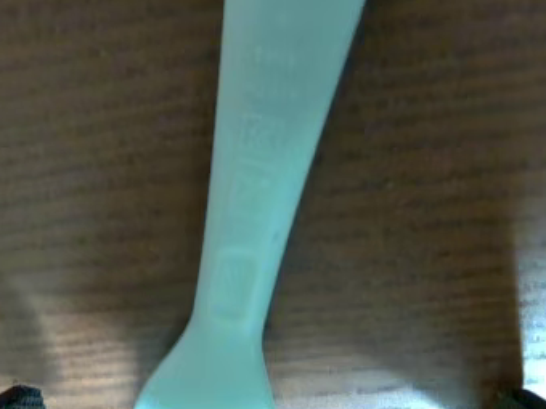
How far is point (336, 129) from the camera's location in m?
0.081

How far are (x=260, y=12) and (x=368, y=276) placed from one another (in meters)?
0.045

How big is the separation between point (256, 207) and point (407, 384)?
0.044 m

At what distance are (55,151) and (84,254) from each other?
0.061 ft

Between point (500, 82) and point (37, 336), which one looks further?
point (37, 336)

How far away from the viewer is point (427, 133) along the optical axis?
80mm

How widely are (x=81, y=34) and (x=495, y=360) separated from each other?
0.286ft

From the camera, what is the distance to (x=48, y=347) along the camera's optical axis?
0.098 metres

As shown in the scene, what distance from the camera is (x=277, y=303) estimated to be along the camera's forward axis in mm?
91

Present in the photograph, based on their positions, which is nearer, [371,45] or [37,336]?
[371,45]

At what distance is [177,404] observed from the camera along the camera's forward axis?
0.289ft

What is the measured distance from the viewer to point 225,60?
0.076 meters

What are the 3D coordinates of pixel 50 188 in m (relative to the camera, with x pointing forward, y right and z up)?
(0.089, -0.038, 0.003)

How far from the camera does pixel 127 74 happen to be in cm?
8.1

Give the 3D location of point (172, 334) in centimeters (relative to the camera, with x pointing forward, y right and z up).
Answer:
(9.5, -1.8, -2.4)

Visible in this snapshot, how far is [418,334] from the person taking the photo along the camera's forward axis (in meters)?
0.090

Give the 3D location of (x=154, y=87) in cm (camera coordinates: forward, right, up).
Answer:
(8.1, -1.8, 1.8)

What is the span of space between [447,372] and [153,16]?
0.253ft

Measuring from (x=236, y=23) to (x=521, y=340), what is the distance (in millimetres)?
70

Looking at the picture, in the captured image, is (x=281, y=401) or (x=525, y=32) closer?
(x=525, y=32)

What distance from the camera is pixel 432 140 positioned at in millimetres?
80
